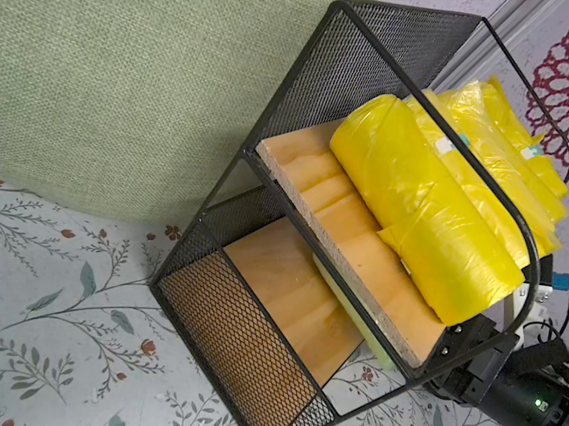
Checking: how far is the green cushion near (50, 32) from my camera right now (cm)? 21.6
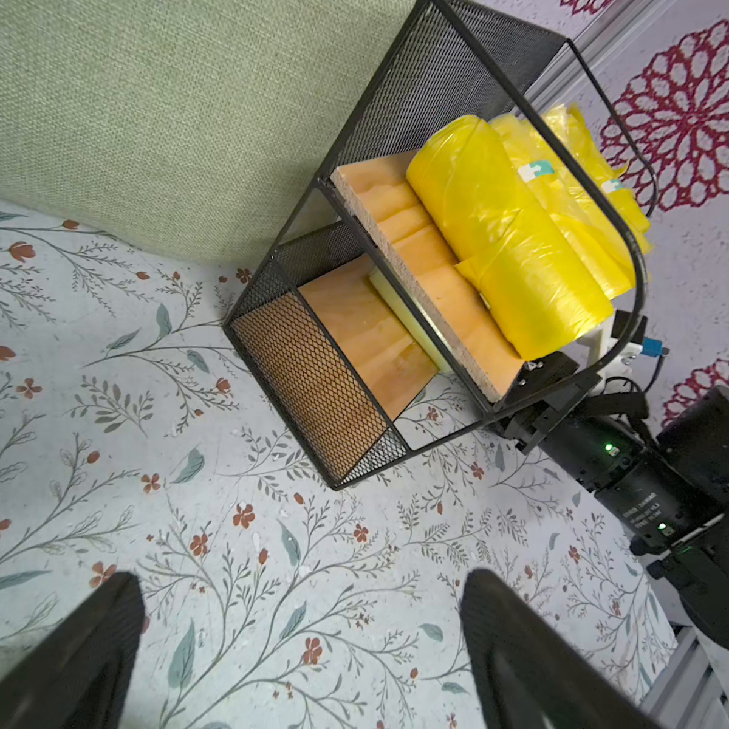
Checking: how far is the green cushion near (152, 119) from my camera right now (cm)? 21.7
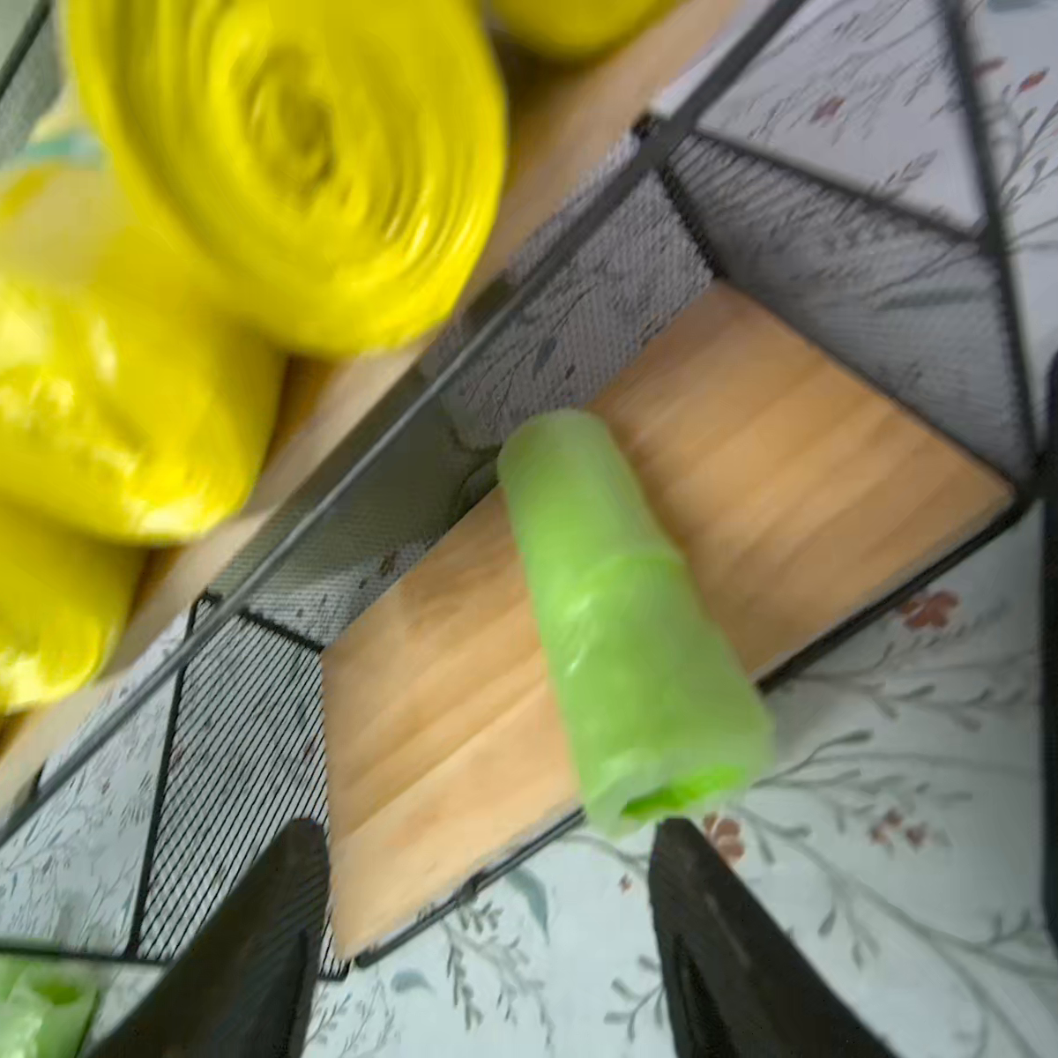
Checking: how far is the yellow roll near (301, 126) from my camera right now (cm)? 6.9
